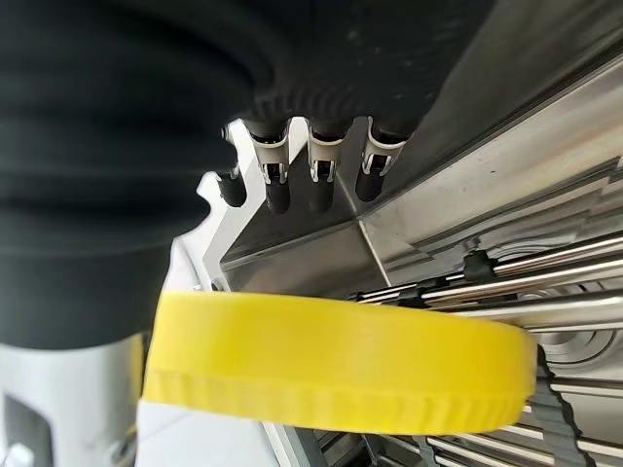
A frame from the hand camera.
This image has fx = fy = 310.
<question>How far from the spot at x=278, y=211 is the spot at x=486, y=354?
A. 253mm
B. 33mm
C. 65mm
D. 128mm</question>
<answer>D. 128mm</answer>
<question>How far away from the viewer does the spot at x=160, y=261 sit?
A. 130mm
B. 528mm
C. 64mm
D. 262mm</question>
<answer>C. 64mm</answer>
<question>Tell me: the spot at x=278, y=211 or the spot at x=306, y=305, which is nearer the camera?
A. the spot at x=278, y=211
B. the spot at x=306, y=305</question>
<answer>B. the spot at x=306, y=305</answer>
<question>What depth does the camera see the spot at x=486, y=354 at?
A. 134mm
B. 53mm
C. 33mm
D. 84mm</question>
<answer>A. 134mm</answer>
